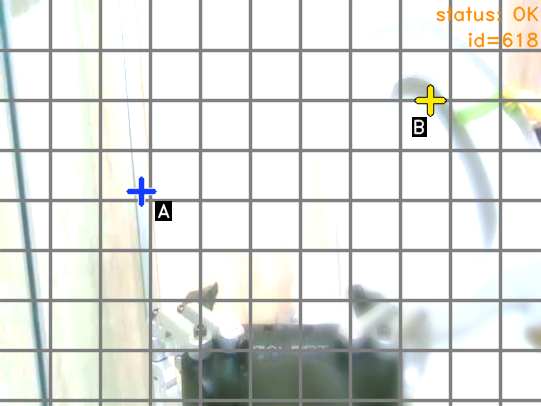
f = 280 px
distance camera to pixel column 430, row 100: 55.8 cm
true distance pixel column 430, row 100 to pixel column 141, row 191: 69.2 cm
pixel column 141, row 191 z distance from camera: 70.9 cm
